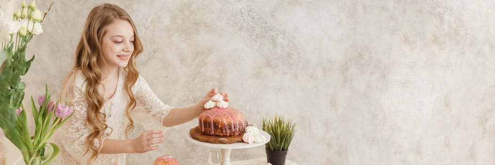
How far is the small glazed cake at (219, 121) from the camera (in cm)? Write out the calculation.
Edge pixels: (198, 121), (246, 121)
Physical span: about 16.6 cm
Span in the image = 246 - 198 = 48 px
Focal length: about 420 px
Distance from the camera = focal length * physical span / span in the image = 420 * 16.6 / 48 = 145.3 cm
